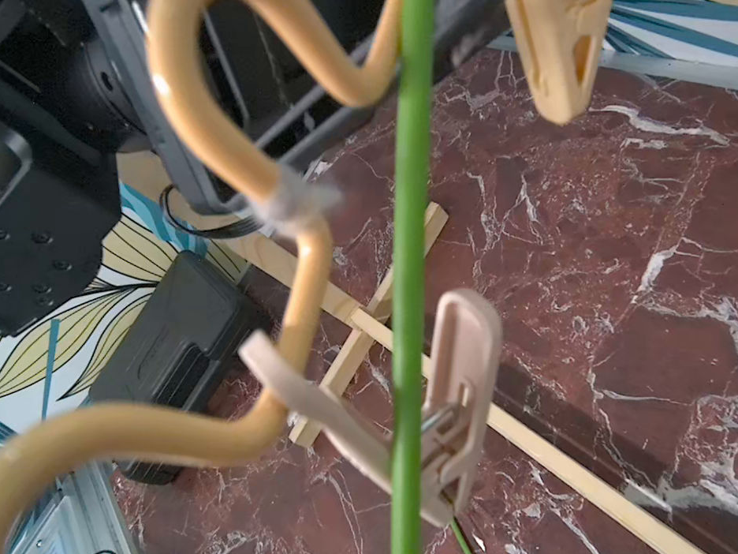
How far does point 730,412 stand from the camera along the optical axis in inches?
13.57

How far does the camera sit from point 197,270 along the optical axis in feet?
2.287

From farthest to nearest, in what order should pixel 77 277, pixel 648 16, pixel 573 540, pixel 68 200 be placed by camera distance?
pixel 648 16 → pixel 573 540 → pixel 77 277 → pixel 68 200

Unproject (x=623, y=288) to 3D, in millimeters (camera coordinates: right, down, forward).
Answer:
(209, 10, 426)

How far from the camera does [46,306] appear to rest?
22.8cm

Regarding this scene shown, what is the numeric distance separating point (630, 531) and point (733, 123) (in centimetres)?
31.9

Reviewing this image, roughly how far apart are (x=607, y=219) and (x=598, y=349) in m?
0.113

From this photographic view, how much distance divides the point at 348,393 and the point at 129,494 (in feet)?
1.178

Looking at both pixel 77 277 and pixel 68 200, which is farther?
pixel 77 277

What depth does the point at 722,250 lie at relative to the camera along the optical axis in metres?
0.394

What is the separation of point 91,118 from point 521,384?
0.359 meters

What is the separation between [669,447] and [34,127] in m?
0.401

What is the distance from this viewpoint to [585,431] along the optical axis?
394 mm

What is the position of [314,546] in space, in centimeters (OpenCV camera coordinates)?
(-5.1, 24.1, 49.3)

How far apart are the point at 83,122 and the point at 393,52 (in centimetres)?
16.7

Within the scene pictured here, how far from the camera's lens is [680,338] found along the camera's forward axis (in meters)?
0.383

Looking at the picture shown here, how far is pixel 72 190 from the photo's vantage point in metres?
0.203

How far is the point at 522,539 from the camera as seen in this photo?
15.25 inches

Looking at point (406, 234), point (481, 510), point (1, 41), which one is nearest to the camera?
point (406, 234)

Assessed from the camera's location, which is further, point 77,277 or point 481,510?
point 481,510

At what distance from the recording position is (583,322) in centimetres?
43.3

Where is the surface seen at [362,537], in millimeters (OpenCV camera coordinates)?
(-5, 221, 467)

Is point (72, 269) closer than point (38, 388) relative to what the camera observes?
Yes
